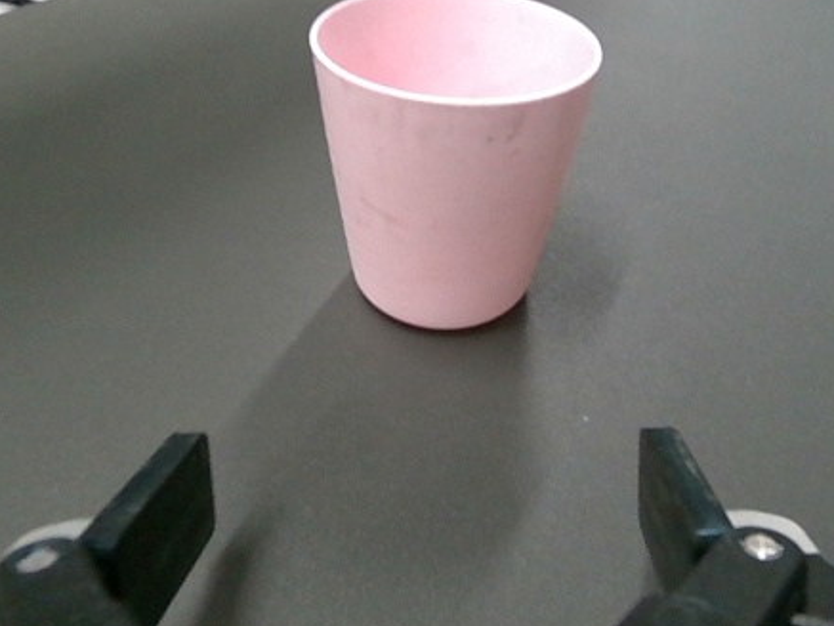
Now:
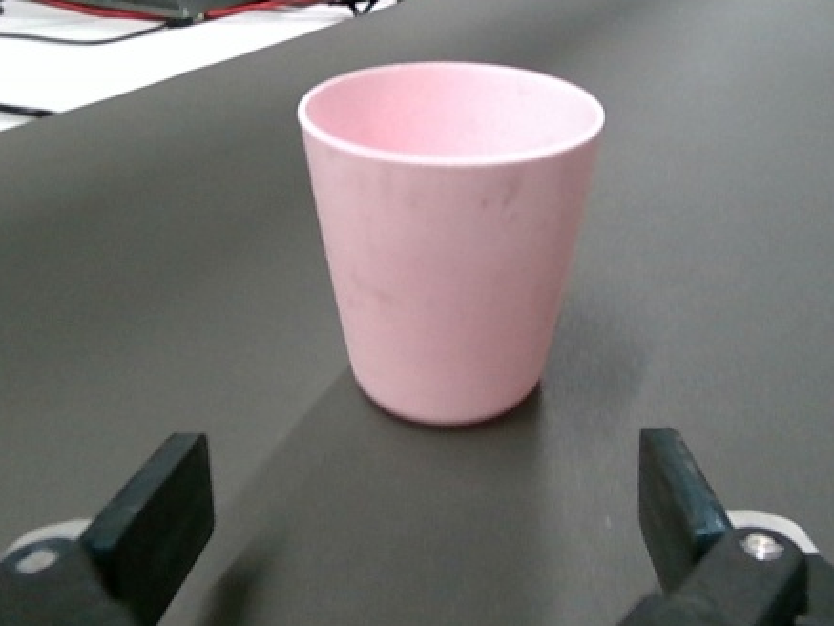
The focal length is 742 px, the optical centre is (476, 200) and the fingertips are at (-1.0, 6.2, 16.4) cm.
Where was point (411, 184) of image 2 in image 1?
[422, 120]
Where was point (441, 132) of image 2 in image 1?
[447, 62]
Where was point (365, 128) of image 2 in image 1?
[374, 57]
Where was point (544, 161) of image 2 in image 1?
[546, 101]
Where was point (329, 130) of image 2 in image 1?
[341, 62]
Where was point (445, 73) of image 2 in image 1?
out of view
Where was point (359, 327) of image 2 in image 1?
[365, 243]
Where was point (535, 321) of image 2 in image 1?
[527, 242]
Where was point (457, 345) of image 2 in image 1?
[455, 262]
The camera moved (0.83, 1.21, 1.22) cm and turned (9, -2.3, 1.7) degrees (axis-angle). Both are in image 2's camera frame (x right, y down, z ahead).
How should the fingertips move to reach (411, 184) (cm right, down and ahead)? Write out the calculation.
Match in image 1: (422, 120)
Lens distortion: small
Without the rotation = (422, 120) rotated by (-9, 2.3, -1.7) degrees = (451, 238)
Parallax in y = 238 − 184 = 54 px
Pixels from centre = 238 − 200 = 38 px
Depth = (focal length × move down − pixels from centre × move ahead) ÷ parallax = (742 × 1.21 − 38 × 1.22) ÷ 54 = (897.82 − 46.36) ÷ 54 = 851.46 ÷ 54 = 15.8 cm
Right of the camera = (x − centre x) × depth ÷ focal length = (411 − 476) × 15.8 ÷ 742 = -1.4 cm
Down from the camera = (y − centre y) × depth ÷ focal length = (184 − 200) × 15.8 ÷ 742 = -0.3 cm
From the fingertips = (right, down, depth) − fingertips = (-1.4, -0.3, 15.8) − (-1.0, 6.2, 16.4) = (-0.4, -6.5, -0.6) cm
Between the fingers? no
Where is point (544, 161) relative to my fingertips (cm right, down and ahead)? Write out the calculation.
Match in image 1: (546, 101)
Lens distortion: small
Without the rotation = (546, 101) rotated by (-9, 2.3, -1.7) degrees = (574, 215)
Parallax in y = 215 − 161 = 54 px
Pixels from centre = 215 − 200 = 15 px
Depth = (focal length × move down − pixels from centre × move ahead) ÷ parallax = (742 × 1.21 − 15 × 1.22) ÷ 54 = (897.82 − 18.3) ÷ 54 = 879.52 ÷ 54 = 16.3 cm
Right of the camera = (x − centre x) × depth ÷ focal length = (544 − 476) × 16.3 ÷ 742 = 1.5 cm
Down from the camera = (y − centre y) × depth ÷ focal length = (161 − 200) × 16.3 ÷ 742 = -0.9 cm
From the fingertips = (right, down, depth) − fingertips = (1.5, -0.9, 16.3) − (-1.0, 6.2, 16.4) = (2.5, -7.1, -0.1) cm
Between the fingers? no
